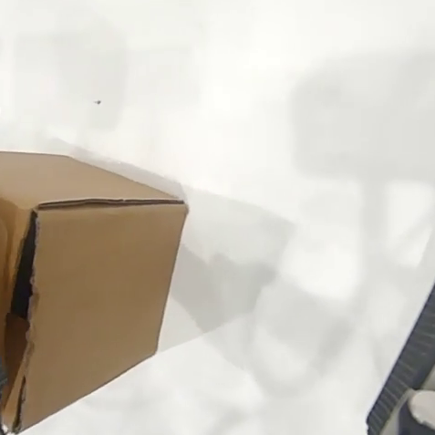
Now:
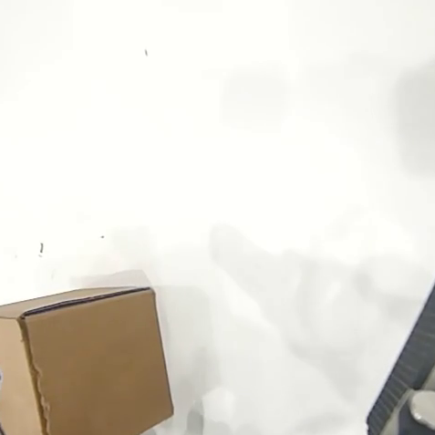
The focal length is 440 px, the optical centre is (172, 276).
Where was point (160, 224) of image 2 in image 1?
[197, 87]
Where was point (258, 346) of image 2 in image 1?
[319, 259]
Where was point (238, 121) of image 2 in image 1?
out of view
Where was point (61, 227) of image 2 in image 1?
[34, 85]
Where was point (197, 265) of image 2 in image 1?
[247, 147]
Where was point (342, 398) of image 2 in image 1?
hidden
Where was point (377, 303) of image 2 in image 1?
out of view
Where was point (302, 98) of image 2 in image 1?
out of view
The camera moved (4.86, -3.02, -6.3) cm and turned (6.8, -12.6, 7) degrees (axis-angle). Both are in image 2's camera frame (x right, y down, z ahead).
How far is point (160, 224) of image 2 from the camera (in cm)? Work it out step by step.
Match in image 1: (197, 87)
Lens distortion: small
Corrected for the turn = (197, 87) rotated by (-6.8, 12.6, -7) degrees = (273, 134)
Shift in x = 273 - 160 = 113 px
Pixels from centre = 273 - 172 = 101 px
Depth = (focal length * move right - pixels from centre * move ahead) / shift = (440 * 4.86 - 101 * (-6.3)) / 113 = (2138.4 - (-636.3)) / 113 = 2774.7 / 113 = 24.6 cm
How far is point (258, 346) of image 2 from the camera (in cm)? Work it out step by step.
Match in image 1: (319, 259)
Lens distortion: small
Corrected for the turn = (319, 259) rotated by (-6.8, 12.6, -7) degrees = (437, 286)
Shift in x = 437 - 258 = 179 px
Pixels from centre = 437 - 172 = 265 px
Depth = (focal length * move right - pixels from centre * move ahead) / shift = (440 * 4.86 - 265 * (-6.3)) / 179 = (2138.4 - (-1669.5)) / 179 = 3807.9 / 179 = 21.3 cm
